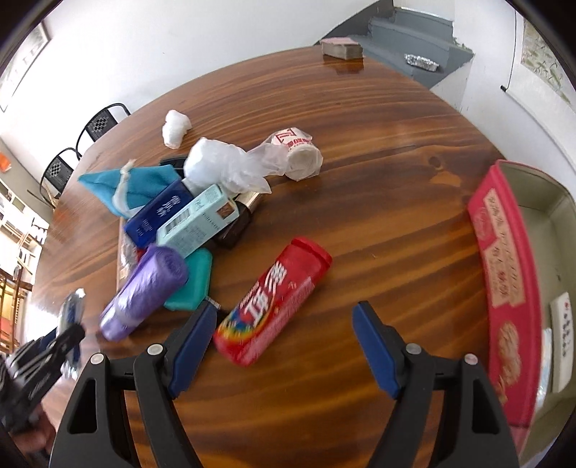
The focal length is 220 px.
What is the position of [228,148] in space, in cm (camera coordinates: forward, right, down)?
(14.4, -4.0, -7.0)

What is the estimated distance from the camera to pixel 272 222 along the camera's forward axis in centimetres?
18.7

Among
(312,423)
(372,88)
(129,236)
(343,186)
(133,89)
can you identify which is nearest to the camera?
(312,423)

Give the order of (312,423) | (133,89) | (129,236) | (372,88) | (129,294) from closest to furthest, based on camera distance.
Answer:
(312,423) < (129,294) < (129,236) < (372,88) < (133,89)

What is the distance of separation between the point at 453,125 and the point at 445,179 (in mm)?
135

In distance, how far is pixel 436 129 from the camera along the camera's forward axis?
21.1cm

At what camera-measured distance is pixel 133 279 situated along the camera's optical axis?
5.28 inches

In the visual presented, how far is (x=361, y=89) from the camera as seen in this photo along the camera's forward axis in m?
0.278

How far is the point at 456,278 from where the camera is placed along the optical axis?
0.133 meters

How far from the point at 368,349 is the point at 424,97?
393 millimetres

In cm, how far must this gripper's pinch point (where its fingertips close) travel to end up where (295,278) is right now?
1.8

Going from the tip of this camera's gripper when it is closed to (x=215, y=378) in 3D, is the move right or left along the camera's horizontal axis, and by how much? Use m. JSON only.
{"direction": "left", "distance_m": 0.051}

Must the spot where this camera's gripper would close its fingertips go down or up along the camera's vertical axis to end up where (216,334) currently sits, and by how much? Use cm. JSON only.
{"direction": "down", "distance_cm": 1.9}

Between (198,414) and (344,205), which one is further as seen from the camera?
(344,205)

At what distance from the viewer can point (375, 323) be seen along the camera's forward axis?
8.7cm

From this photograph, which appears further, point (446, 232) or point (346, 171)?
point (346, 171)

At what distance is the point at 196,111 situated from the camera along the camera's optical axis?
0.344 meters

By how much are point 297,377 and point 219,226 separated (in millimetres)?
121

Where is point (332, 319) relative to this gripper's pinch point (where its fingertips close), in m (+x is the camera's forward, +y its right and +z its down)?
(0.013, 0.031, 0.013)

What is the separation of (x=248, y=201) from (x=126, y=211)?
11.7 centimetres

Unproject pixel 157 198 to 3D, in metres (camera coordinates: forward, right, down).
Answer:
(0.164, -0.107, -0.041)

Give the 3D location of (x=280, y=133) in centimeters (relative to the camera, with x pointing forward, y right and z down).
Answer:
(18.9, -0.3, -10.6)

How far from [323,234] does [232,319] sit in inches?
3.68

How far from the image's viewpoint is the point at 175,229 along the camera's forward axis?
0.491 ft

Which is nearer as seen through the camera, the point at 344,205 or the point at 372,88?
the point at 344,205

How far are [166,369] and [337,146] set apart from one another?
0.783 ft

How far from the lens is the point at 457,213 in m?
0.156
